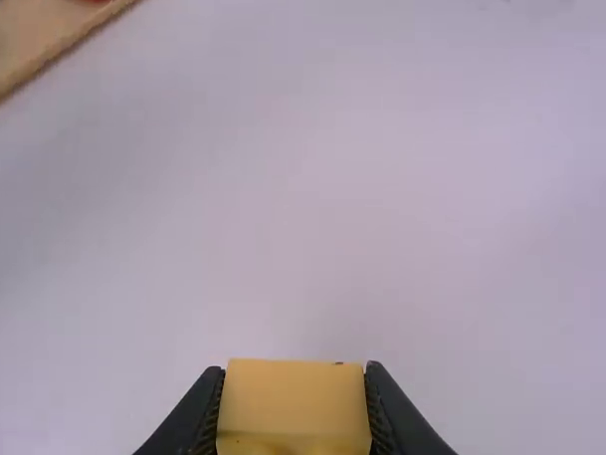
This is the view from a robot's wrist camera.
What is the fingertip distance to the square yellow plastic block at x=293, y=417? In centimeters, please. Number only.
1.6

